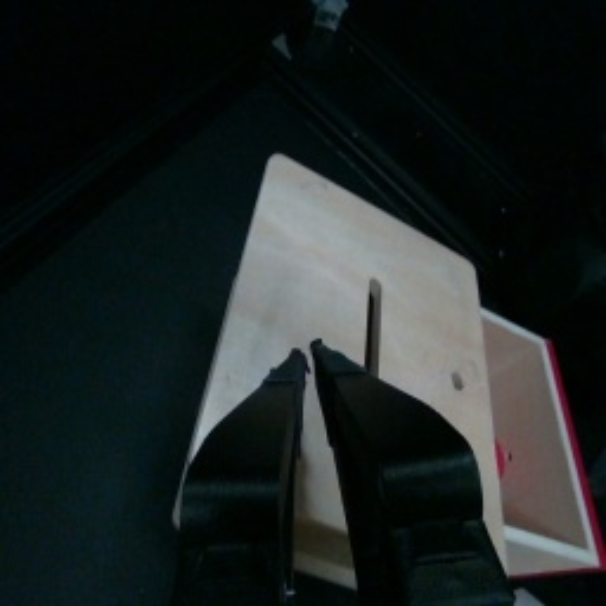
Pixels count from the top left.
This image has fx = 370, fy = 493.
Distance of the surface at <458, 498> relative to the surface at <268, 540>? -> 37 mm.
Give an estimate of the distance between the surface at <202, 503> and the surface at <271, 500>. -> 13 mm.
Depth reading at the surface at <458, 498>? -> 71 mm.
